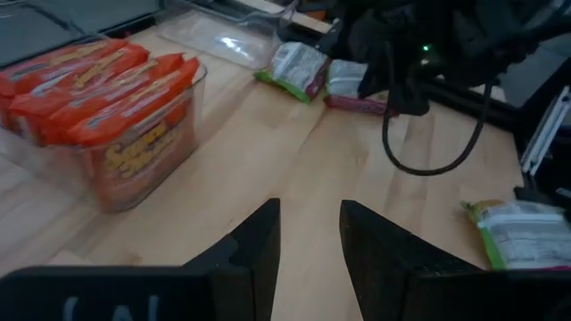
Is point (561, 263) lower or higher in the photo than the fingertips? lower
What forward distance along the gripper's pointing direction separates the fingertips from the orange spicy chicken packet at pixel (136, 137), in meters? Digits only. 0.147
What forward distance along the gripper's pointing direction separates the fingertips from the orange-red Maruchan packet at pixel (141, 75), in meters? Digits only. 0.195
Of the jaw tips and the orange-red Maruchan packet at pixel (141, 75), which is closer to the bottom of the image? the jaw tips
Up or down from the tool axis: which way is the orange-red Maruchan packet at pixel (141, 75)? up
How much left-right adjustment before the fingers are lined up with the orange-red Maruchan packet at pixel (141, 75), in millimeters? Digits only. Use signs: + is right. -153
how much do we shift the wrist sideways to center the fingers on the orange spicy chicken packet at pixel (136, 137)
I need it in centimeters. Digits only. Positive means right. -14.3
